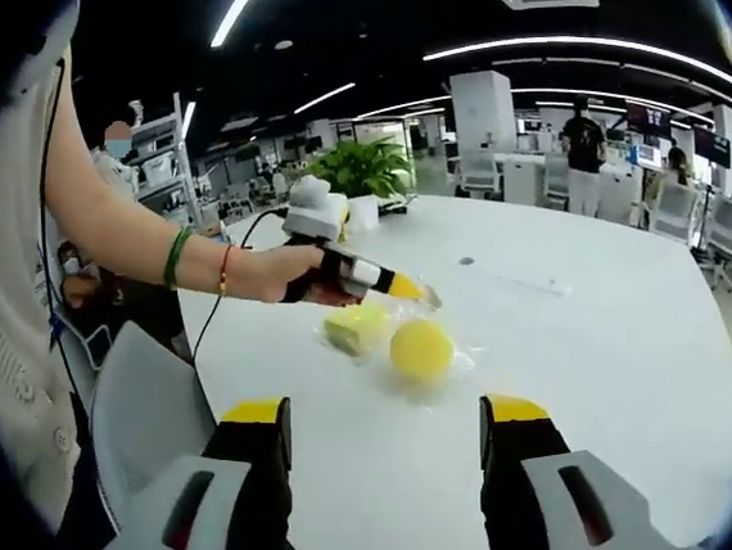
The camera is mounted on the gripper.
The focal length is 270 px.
### the depth at the paler yellow wedge block @ x=357, y=327, in mm? Digits only.
406

### The surface at x=236, y=185 farther than the white table @ x=588, y=350 by, in mm? Digits only.
5004

### Could you estimate how far the round yellow block @ x=421, y=350 is from the camera, in mm? Digits only.
314

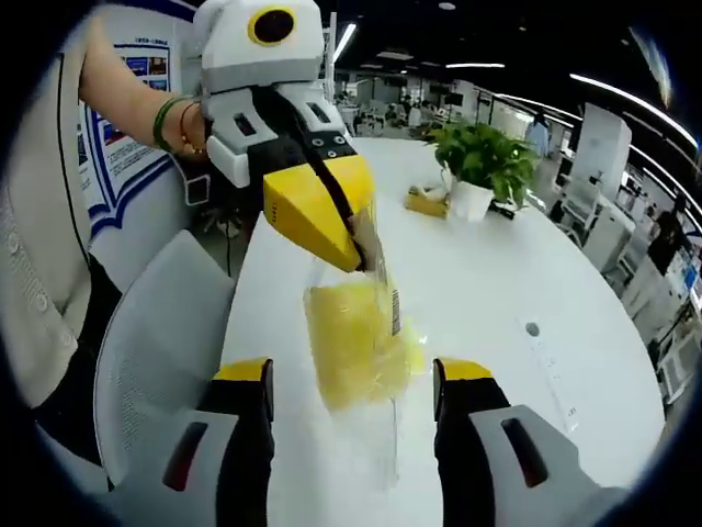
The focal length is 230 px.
### the depth at the surface at x=546, y=303, in mm? Digits only.
414

### The surface at x=495, y=89 farther than the surface at x=497, y=299 by, in mm? Digits only.
3301

### Could you estimate how far the table @ x=472, y=275 is from the camera, in mm? Digits only.
489

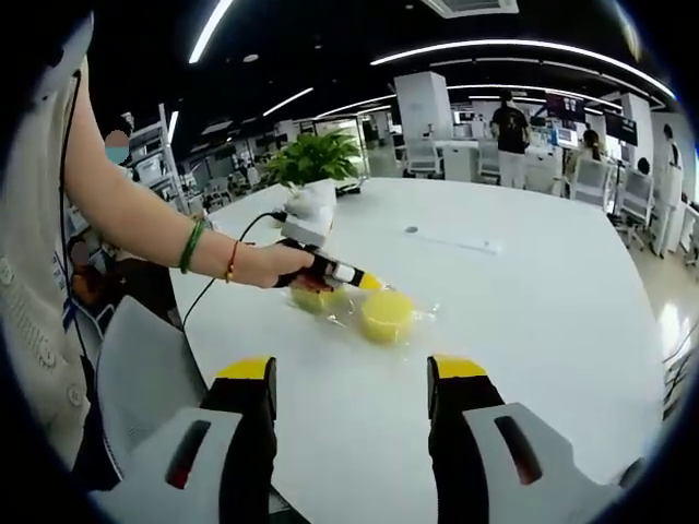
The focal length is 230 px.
### the depth at the yellow block @ x=384, y=312, in mm? Digits only.
322

### The surface at x=499, y=230 farther than the surface at x=465, y=379 by, in mm? Digits only.
447

### Could you estimate how far the surface at x=516, y=372 is from the camera, in mm? Digits only.
213

